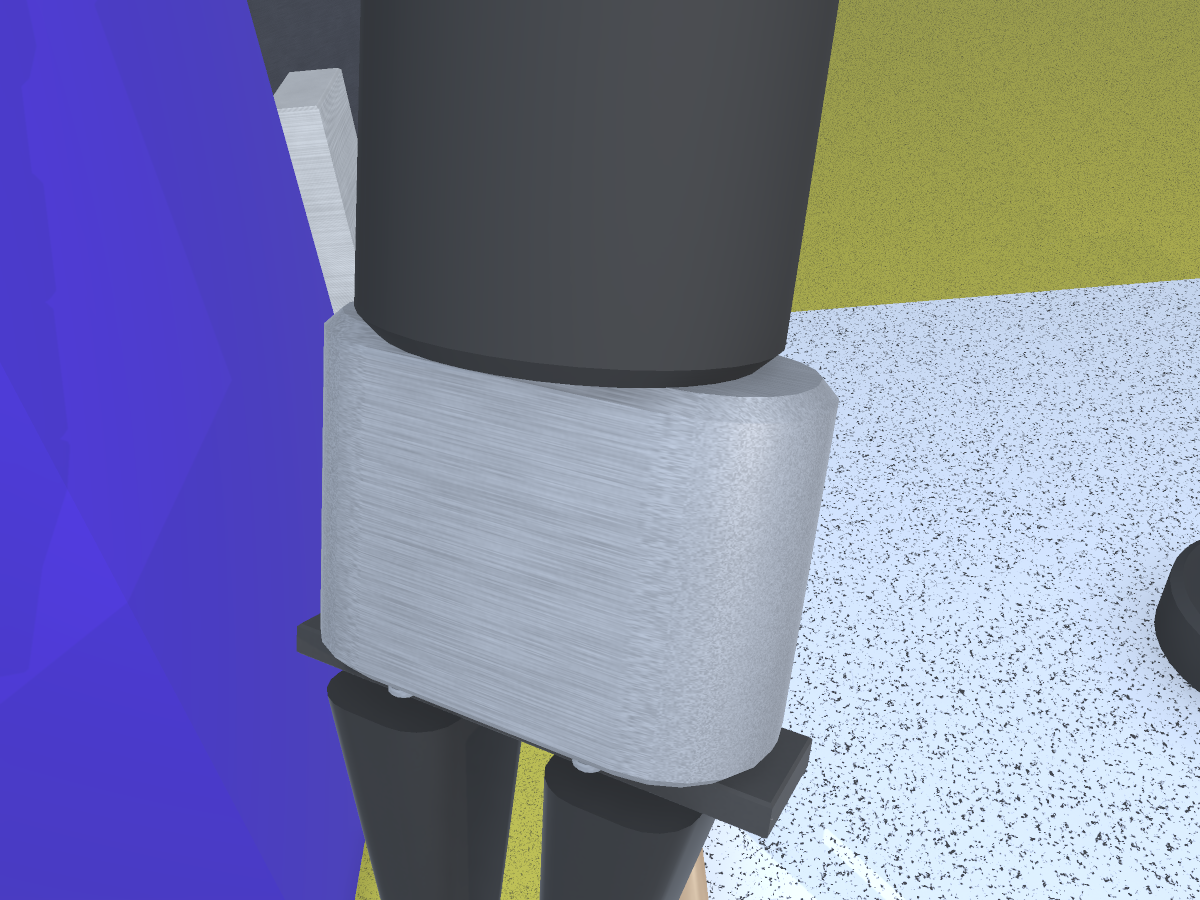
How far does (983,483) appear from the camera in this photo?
547 mm

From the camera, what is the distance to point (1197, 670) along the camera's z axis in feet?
1.389

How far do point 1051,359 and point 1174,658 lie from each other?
24.8 cm

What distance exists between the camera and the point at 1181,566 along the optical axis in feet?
1.452

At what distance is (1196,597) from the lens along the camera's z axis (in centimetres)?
42.7

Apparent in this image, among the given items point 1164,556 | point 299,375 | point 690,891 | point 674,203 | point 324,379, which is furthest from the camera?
point 299,375

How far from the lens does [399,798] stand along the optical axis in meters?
0.167

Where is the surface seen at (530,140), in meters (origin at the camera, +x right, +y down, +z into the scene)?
(-0.008, -0.035, 0.113)

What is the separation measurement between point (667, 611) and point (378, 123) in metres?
0.072

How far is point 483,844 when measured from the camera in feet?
0.603

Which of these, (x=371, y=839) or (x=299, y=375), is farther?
(x=299, y=375)

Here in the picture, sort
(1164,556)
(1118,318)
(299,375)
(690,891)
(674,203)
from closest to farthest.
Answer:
(674,203)
(690,891)
(1164,556)
(1118,318)
(299,375)

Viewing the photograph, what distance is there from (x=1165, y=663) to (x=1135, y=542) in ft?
0.256

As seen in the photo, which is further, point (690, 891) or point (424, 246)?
point (690, 891)

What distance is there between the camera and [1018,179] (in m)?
2.628

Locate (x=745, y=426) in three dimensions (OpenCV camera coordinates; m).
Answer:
(0.018, -0.003, 0.125)

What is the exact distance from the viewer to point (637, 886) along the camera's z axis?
149 millimetres

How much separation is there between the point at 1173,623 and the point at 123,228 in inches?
28.99

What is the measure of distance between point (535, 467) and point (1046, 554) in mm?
435

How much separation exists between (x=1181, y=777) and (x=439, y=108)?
414 mm

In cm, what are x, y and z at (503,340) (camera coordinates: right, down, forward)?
(-1.1, -1.3, 12.0)

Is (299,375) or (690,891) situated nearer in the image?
(690,891)

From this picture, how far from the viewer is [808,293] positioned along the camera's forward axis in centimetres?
225.5
